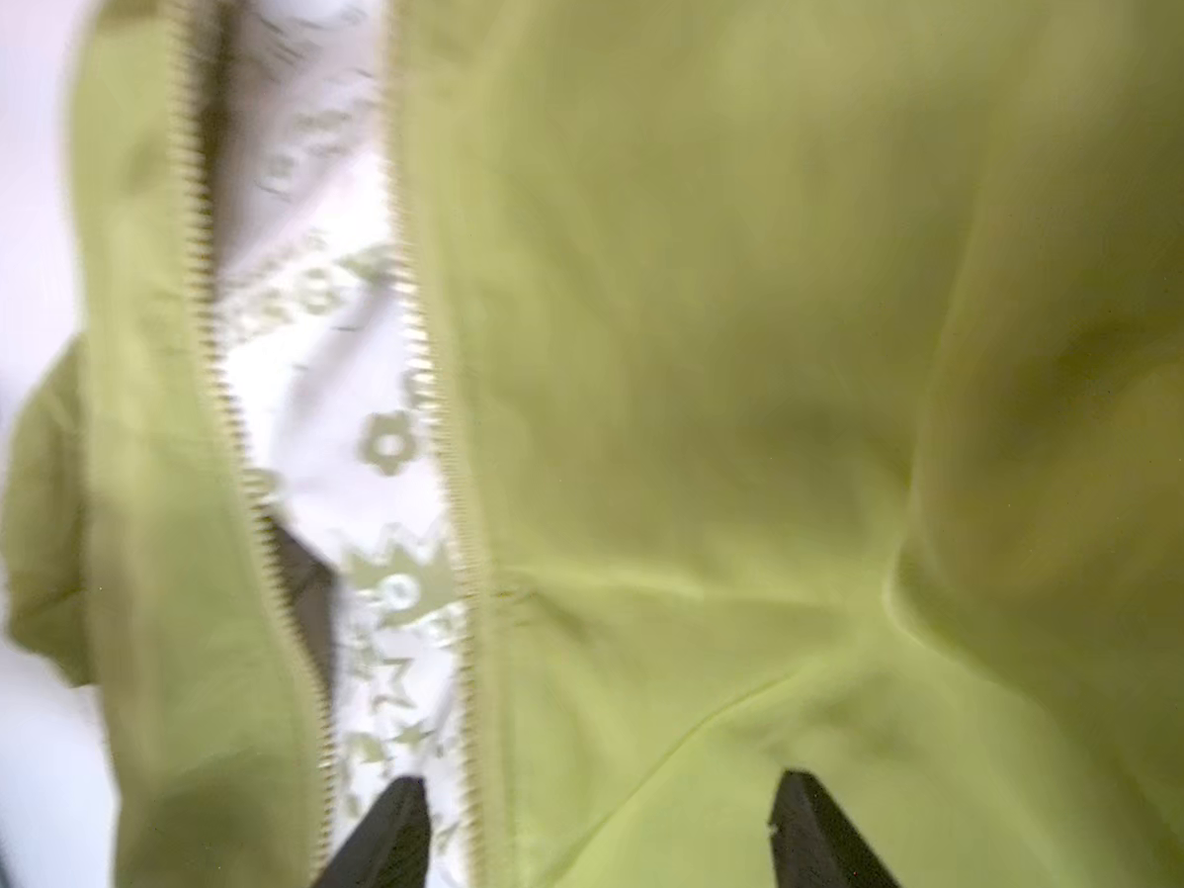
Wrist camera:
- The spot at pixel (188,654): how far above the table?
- 5.0cm.
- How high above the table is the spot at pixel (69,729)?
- 0.0cm.
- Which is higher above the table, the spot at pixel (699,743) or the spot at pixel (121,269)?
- The spot at pixel (121,269).
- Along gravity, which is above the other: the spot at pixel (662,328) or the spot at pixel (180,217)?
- The spot at pixel (180,217).
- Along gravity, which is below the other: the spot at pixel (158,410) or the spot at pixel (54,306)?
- The spot at pixel (54,306).
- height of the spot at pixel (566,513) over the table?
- 3.6cm.
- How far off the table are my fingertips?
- 9.7cm.
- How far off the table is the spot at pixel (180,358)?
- 7.5cm.
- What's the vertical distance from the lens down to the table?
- 18.2cm.
